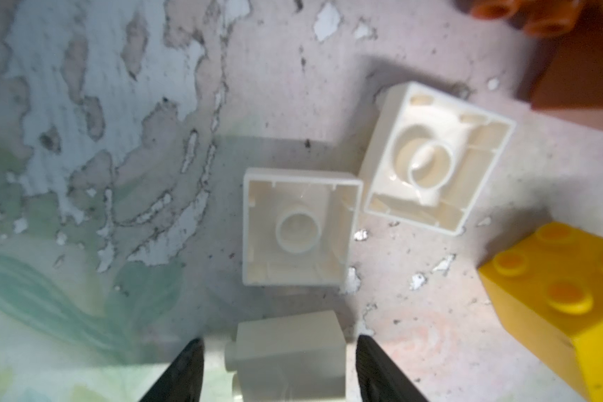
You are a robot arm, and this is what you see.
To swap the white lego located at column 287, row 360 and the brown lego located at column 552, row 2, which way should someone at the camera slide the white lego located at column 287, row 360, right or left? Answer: right
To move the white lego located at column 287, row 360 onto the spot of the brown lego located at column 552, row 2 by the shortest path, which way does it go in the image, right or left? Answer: right
